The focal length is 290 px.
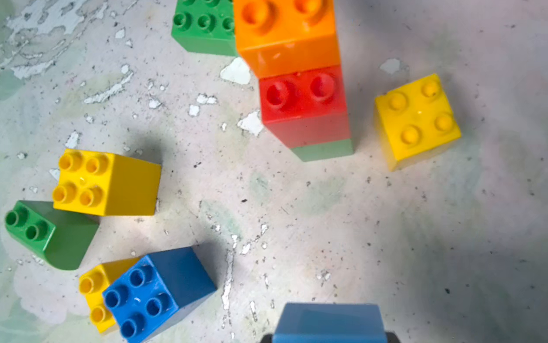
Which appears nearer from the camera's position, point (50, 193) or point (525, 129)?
point (525, 129)

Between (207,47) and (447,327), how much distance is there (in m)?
0.21

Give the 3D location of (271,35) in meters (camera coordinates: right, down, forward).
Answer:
(0.000, -0.039, 0.092)

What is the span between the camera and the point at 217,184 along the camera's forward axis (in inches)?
7.84

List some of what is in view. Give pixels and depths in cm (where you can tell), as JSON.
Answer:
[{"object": "yellow square four-stud brick", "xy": [417, 118], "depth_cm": 13.1}, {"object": "dull green brick", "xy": [322, 149]}, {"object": "red square brick", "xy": [304, 107], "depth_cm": 10.7}]

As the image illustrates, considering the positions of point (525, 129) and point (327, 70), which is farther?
point (525, 129)

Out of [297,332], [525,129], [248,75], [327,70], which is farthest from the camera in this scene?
[248,75]

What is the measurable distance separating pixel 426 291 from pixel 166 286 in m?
0.14

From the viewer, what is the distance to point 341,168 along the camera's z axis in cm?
17.7

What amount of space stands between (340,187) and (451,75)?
0.09 m

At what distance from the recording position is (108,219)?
21.9 centimetres

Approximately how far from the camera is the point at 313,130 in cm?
12.3

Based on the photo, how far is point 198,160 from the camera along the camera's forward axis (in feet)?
0.67

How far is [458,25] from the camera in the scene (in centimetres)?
16.8

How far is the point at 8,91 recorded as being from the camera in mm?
258

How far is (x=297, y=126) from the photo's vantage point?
11.7 cm

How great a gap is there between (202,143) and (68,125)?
0.10m

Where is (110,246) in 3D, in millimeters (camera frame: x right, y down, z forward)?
(-106, 47, 216)
